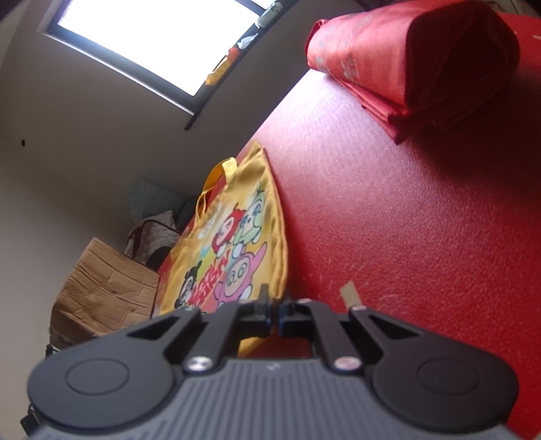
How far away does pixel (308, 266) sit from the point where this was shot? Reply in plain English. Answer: In this image, the depth of pixel (308, 266) is roughly 183 mm.
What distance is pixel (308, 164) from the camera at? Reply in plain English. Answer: Seen from the camera, pixel (308, 164) lies at a depth of 267 mm.
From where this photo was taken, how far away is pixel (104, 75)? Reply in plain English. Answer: From the viewpoint of this photo, pixel (104, 75) is 1010 mm away.
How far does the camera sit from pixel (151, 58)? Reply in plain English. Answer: Relative to the camera, pixel (151, 58) sits at a depth of 1092 mm.
